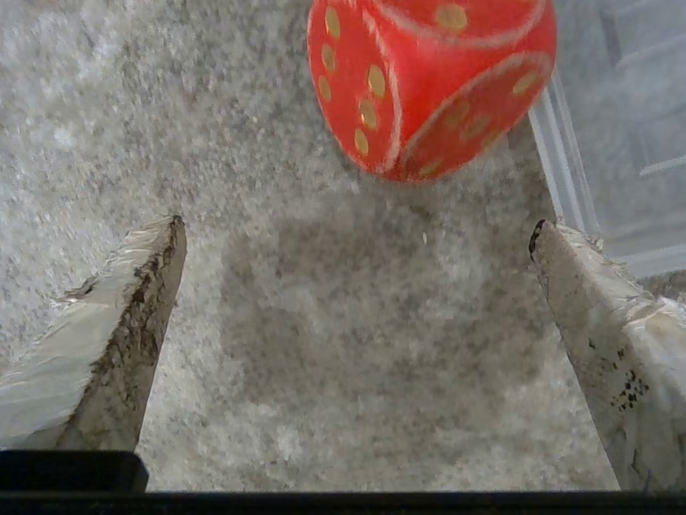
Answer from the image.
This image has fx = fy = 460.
1. Estimate the distance that separates the surface at <558, 384> and the surface at <438, 270>. Tell me briefly.
Close to 63 mm.
2. Estimate the distance that separates the surface at <673, 278> and the surface at <334, 204>. Tell me briefly.
Close to 121 mm.
3. Estimate the distance that separates the surface at <476, 313> and the surface at <496, 320>. Tell me briefly.
Close to 8 mm.
4. what depth is the surface at <438, 270> at
Answer in a sentence.
That's 183 mm.
5. Let me know the depth of the surface at <667, 28>. Answer in a sentence.
It's about 137 mm away.
6. Please tell me the depth of the surface at <558, 384> as seen from the camera. Tell me briefly.
181 mm from the camera.
7. Need to know the nearer one: the surface at <496, 320> or the surface at <673, 278>. Answer in a sentence.
The surface at <673, 278> is closer to the camera.
